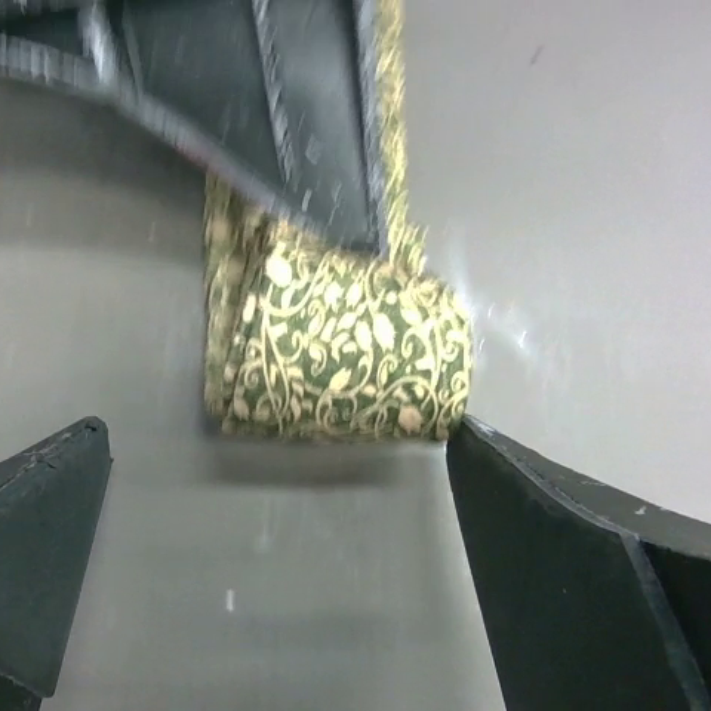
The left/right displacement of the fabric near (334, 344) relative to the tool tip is 0.013 meters to the right.
